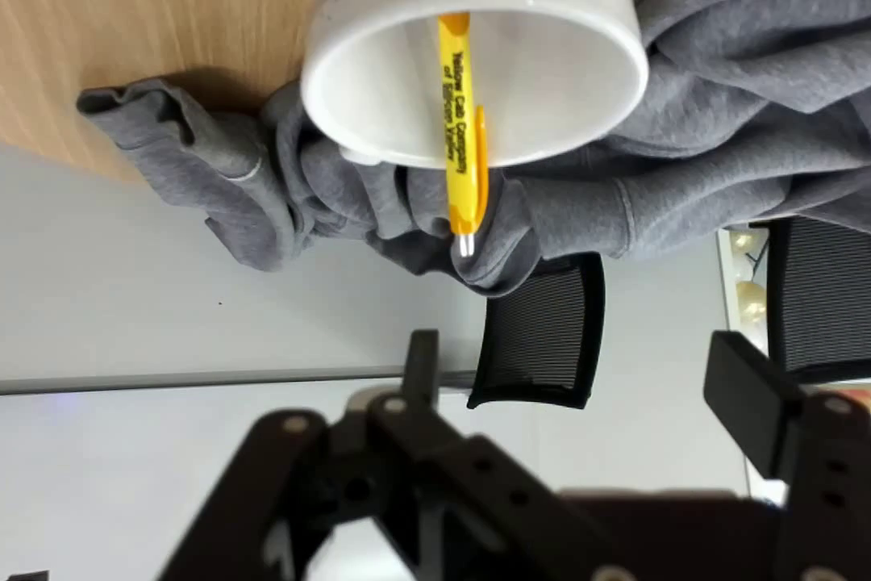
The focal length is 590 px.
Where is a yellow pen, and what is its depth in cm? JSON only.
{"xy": [462, 115], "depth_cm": 18.4}
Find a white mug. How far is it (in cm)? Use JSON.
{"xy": [559, 59], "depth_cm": 18.7}
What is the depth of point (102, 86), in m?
0.31
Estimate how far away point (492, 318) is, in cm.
139.9
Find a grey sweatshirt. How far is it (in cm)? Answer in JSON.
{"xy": [792, 73], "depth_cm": 21.3}
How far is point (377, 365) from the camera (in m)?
1.48
